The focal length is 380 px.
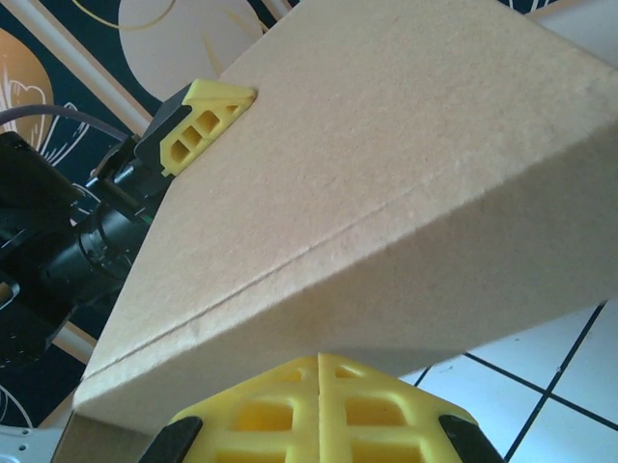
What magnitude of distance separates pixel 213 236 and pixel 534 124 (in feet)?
0.31

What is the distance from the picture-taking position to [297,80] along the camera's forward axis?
0.564 feet

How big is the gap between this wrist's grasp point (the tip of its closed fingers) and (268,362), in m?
0.01

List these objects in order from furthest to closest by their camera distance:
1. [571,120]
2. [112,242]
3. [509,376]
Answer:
1. [509,376]
2. [112,242]
3. [571,120]

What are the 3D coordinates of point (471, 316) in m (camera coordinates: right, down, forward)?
(0.038, 0.019, 0.088)

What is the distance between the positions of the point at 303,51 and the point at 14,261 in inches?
9.49

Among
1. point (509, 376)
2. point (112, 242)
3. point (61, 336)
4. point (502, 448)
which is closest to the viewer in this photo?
point (112, 242)

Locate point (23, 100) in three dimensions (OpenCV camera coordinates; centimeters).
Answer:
(-44.0, -20.8, 58.3)

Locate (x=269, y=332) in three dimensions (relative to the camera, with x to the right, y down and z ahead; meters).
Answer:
(-0.009, 0.023, 0.089)

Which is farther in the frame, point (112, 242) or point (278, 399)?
point (112, 242)

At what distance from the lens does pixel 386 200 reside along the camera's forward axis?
8.0 centimetres

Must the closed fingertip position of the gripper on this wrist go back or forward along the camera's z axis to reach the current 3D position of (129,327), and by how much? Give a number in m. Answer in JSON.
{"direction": "forward", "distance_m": 0.030}

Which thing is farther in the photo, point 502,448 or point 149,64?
point 149,64

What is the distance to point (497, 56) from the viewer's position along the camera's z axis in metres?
0.09

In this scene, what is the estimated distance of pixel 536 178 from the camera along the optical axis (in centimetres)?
6.3

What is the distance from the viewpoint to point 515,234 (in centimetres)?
7.1

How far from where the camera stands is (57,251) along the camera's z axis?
261 mm

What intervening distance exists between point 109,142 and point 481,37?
26.44 inches

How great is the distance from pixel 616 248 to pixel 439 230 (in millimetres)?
36

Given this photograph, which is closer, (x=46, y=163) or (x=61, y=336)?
(x=46, y=163)

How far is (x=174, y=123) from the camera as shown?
19.9cm

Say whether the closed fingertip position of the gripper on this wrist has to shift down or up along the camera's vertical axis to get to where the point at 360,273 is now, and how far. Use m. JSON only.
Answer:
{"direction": "up", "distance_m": 0.027}

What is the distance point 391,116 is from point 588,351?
286 millimetres

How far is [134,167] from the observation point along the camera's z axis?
0.20 metres

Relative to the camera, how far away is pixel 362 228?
8.0 cm

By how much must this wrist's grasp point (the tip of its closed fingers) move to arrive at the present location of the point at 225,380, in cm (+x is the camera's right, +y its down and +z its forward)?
(-2.5, 0.5, 1.1)
